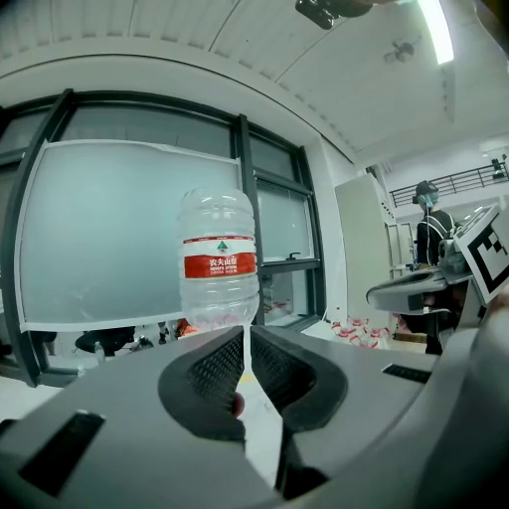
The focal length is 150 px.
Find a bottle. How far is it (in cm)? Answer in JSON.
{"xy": [217, 260], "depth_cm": 35.3}
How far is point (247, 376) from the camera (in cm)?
30.8
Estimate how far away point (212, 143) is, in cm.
117.5
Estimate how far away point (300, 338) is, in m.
0.082
